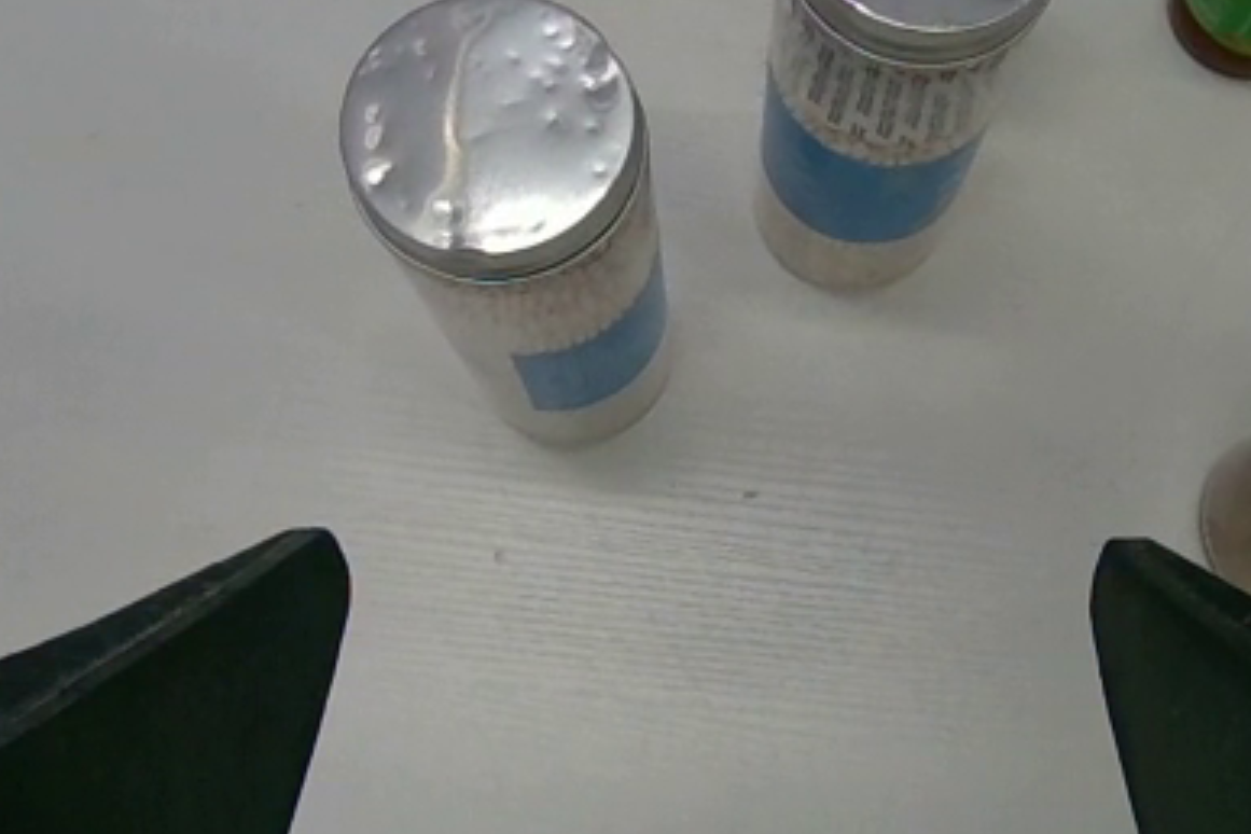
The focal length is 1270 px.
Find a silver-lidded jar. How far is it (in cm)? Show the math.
Pixel: (496, 134)
Opposite edges: (421, 285), (644, 136)
Size in the image = √((644 − 421)² + (285 − 136)²) = 268 px
True size ≈ 5.2 cm
Distance from the camera = focal length × true size / size in the image = 1270 × 5.2 / 268 = 24.6 cm
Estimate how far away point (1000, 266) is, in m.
0.39
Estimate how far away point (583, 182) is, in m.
0.23
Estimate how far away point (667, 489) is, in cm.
37.2
